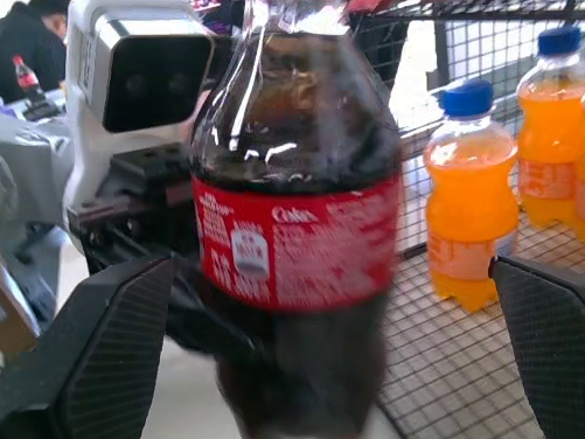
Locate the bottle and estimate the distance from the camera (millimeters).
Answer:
(294, 239), 115 millimeters

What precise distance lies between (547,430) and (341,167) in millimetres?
68

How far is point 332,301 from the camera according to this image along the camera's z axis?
12.2cm

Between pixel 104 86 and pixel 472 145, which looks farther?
pixel 472 145

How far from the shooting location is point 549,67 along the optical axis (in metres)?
0.35

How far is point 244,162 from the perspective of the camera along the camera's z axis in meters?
0.12

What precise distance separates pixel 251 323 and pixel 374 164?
55mm

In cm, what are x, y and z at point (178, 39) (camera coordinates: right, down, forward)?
(-3.9, -6.2, 16.0)

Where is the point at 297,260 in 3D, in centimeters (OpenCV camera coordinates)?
(0.1, 1.1, 11.8)

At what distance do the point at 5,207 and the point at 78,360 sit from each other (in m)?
0.22

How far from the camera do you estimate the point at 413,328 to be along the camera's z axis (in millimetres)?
334

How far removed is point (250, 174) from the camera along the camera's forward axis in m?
0.11

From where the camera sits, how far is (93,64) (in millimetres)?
157

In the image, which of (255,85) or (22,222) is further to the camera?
(22,222)

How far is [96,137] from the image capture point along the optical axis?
0.18 meters

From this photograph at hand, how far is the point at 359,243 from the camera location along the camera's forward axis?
4.68 inches

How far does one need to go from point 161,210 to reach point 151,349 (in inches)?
3.90

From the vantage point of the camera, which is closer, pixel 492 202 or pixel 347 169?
pixel 347 169
